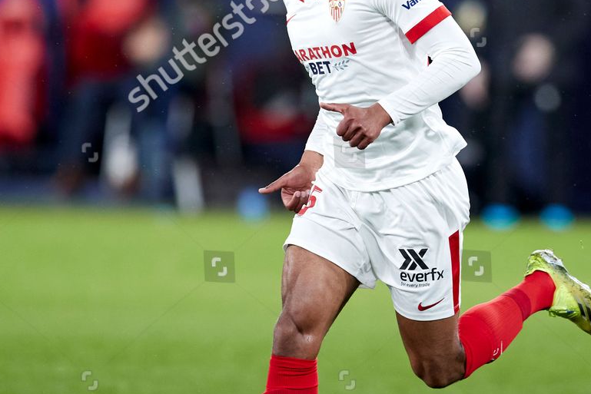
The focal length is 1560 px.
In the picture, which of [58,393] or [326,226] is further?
[58,393]

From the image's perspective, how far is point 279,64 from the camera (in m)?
17.6

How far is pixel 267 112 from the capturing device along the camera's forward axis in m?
17.7

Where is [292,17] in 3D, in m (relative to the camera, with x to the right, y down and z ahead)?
(-0.01, -0.61, 5.30)

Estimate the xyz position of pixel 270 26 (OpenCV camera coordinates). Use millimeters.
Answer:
(-278, -1942, 17752)

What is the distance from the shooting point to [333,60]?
5.20 meters

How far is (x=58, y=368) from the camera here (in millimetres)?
8657

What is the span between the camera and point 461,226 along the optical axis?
538 centimetres

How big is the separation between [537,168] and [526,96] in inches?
58.9

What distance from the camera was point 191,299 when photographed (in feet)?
37.2

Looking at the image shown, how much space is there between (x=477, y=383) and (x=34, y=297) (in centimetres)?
382

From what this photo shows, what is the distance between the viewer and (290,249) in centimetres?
517

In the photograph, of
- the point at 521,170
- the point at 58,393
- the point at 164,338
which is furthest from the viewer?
the point at 521,170

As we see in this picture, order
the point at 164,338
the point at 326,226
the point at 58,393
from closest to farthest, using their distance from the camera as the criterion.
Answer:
the point at 326,226 → the point at 58,393 → the point at 164,338

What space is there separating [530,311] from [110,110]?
41.4 ft

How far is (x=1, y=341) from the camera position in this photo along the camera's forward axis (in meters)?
9.49

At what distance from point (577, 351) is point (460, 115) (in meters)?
7.72

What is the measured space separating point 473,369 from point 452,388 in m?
2.92

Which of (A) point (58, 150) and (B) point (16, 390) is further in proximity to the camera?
(A) point (58, 150)

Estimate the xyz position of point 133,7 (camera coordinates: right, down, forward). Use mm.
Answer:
(-1871, -2195, 18121)

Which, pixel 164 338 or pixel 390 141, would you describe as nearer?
pixel 390 141

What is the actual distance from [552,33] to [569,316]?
948 centimetres

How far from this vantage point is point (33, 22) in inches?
721
